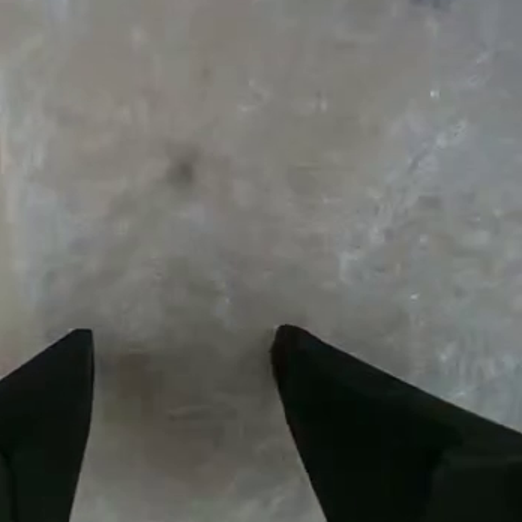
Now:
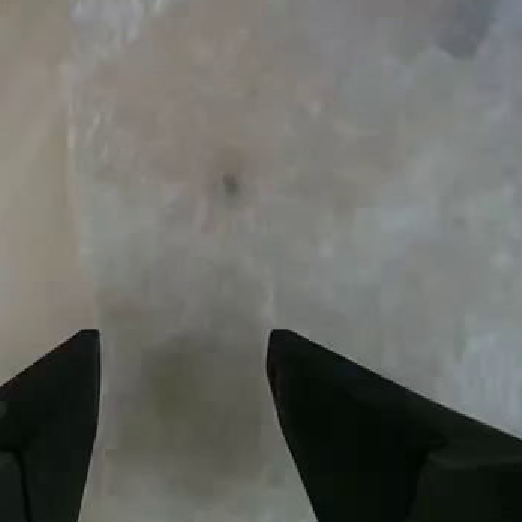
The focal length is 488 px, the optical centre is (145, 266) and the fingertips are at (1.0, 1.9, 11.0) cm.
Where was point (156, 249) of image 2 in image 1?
[102, 254]
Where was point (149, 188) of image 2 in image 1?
[91, 188]
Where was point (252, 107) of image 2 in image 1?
[199, 94]
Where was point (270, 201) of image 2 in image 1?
[224, 197]
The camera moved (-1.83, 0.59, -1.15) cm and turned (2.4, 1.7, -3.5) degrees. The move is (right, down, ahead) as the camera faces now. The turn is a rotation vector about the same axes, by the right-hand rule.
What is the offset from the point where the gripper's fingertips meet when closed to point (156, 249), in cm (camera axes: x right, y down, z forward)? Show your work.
Same point in image 1: (102, 254)
Lens distortion: small
Corrected for the turn = (102, 254) rotated by (-2.4, -1.7, 3.5) degrees = (88, 271)
Parallax in x = 88 − 156 = -68 px
Pixels from centre = 88 − 145 = -57 px
Depth = (focal length × move right − pixels from centre × move ahead) / parallax = (488 × (-1.83) − (-57) × (-1.15)) / (-68) = (-893.04 − 65.55) / (-68) = -958.59 / (-68) = 14.1 cm
Right of the camera = (x − centre x) × depth / focal length = (156 − 145) × 14.1 / 488 = 0.3 cm
Down from the camera = (y − centre y) × depth / focal length = (249 − 266) × 14.1 / 488 = -0.5 cm
Offset = (right, down, depth) − fingertips = (0.3, -0.5, 14.1) − (1.0, 1.9, 11.0) = (-0.7, -2.4, 3.1) cm
Between the fingers? no
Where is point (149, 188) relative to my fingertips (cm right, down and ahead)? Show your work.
Same point in image 1: (91, 188)
Lens distortion: small
Corrected for the turn = (91, 188) rotated by (-2.4, -1.7, 3.5) degrees = (81, 205)
Parallax in x = 81 − 149 = -68 px
Pixels from centre = 81 − 145 = -64 px
Depth = (focal length × move right − pixels from centre × move ahead) / parallax = (488 × (-1.83) − (-64) × (-1.15)) / (-68) = (-893.04 − 73.6) / (-68) = -966.64 / (-68) = 14.2 cm
Right of the camera = (x − centre x) × depth / focal length = (149 − 145) × 14.2 / 488 = 0.1 cm
Down from the camera = (y − centre y) × depth / focal length = (188 − 266) × 14.2 / 488 = -2.3 cm
Offset = (right, down, depth) − fingertips = (0.1, -2.3, 14.2) − (1.0, 1.9, 11.0) = (-0.9, -4.2, 3.2) cm
Between the fingers? no
